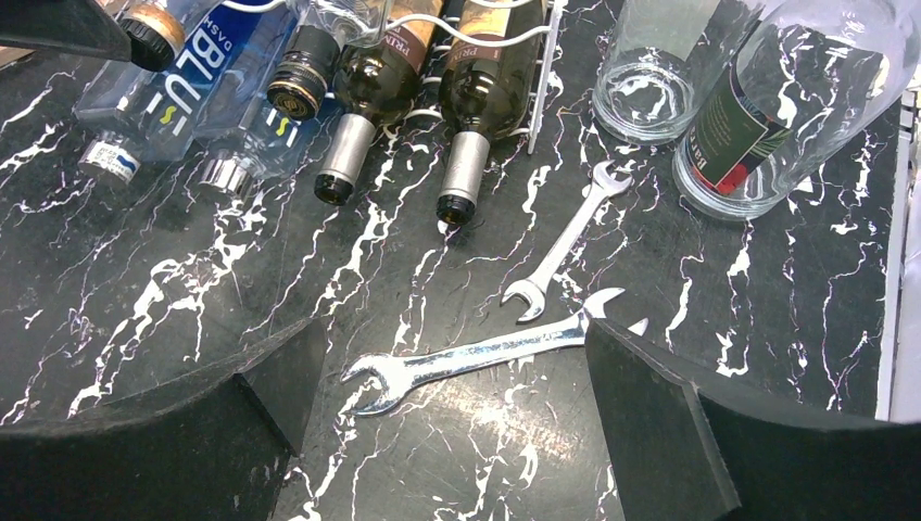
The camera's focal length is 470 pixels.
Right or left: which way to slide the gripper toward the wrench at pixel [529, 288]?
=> I'm going with right.
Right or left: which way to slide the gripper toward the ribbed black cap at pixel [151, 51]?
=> I'm going with left.
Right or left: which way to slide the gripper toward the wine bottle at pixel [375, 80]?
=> I'm going with left.
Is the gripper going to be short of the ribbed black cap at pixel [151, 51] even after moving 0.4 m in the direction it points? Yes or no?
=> No.
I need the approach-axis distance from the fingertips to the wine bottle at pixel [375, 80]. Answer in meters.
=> 0.267 m from the fingertips.
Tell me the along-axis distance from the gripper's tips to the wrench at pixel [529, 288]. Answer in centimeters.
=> The wrench at pixel [529, 288]: 13.8 cm.
